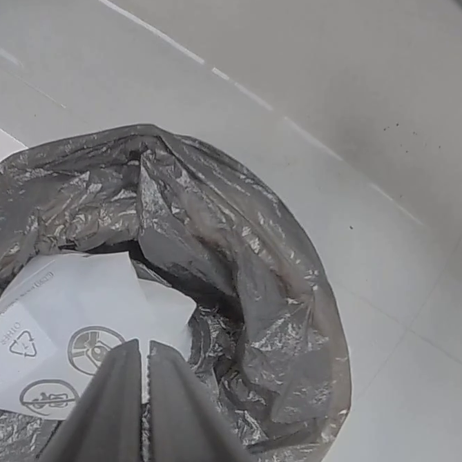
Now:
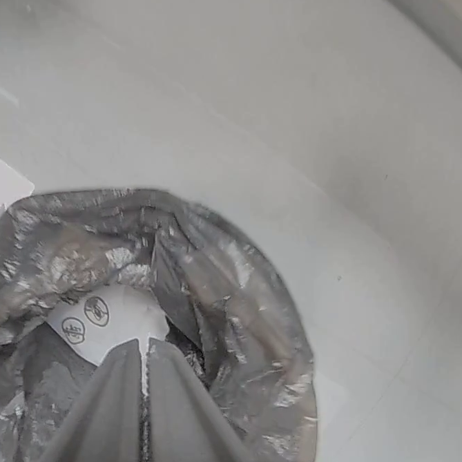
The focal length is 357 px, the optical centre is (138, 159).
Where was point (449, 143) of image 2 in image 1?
[457, 97]
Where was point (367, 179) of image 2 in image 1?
[374, 131]
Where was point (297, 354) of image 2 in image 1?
[318, 291]
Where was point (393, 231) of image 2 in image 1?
[402, 184]
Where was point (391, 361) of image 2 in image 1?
[400, 319]
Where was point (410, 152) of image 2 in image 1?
[418, 104]
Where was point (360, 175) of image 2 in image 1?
[367, 127]
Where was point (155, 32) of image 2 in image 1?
out of view
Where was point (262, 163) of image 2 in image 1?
[266, 113]
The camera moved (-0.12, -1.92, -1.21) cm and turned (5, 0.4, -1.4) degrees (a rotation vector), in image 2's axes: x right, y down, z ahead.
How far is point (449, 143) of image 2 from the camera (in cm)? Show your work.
In image 1: (457, 97)
Lens distortion: too large to triangulate
Estimated depth ≈ 42.8 cm
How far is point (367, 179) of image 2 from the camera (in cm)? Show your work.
In image 1: (374, 131)
Lens distortion: too large to triangulate
Estimated depth ≈ 42.3 cm
